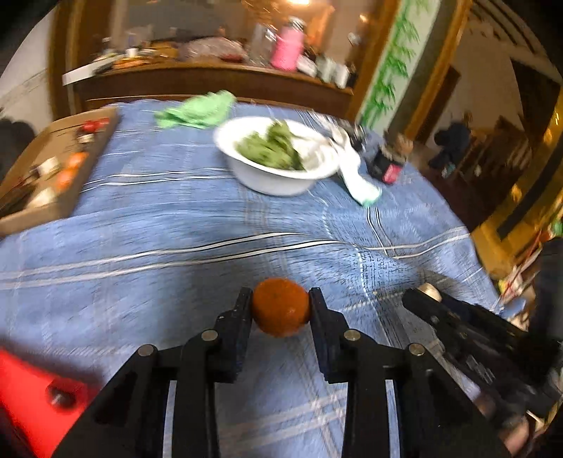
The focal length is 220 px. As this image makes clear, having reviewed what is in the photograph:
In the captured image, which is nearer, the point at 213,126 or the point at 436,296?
the point at 436,296

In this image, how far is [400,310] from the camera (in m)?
0.190

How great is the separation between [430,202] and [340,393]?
1.147ft

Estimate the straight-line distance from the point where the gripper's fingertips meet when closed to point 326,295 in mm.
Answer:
69

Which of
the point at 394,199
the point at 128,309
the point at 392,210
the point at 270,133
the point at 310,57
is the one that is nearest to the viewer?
the point at 128,309

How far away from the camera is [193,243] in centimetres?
18.3

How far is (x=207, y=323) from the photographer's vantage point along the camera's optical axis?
5.71 inches

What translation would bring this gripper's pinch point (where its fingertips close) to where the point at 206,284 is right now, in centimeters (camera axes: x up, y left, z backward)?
(-0.3, 6.0, -3.3)

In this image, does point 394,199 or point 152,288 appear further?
point 394,199

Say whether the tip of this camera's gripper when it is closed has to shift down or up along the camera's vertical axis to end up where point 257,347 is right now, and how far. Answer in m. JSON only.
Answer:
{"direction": "down", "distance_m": 0.045}

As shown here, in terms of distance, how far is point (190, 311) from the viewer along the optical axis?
147 mm

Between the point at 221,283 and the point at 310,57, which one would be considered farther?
the point at 310,57

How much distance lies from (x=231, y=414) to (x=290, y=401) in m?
0.043

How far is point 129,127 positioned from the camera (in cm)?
29.4

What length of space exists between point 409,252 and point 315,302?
0.212 metres

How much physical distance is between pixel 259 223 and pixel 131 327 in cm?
15.0

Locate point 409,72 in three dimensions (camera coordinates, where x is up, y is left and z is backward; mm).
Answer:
(648, -503, -546)

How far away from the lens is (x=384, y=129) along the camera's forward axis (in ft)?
2.538

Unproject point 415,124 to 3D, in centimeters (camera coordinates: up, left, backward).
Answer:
(41.6, -49.6, -60.8)

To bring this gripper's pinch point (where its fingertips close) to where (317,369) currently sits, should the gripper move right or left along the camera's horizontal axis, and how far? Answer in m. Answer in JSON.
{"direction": "right", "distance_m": 0.028}

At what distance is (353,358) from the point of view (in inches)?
2.59

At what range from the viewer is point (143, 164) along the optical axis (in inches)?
9.40

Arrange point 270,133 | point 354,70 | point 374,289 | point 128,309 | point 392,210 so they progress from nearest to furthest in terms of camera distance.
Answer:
point 128,309, point 374,289, point 270,133, point 392,210, point 354,70

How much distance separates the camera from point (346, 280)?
7.82 inches

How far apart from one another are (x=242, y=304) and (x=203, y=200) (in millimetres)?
149

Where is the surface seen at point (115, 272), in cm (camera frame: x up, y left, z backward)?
(-3.0, 14.3, -14.6)

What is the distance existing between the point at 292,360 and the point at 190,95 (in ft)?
2.399
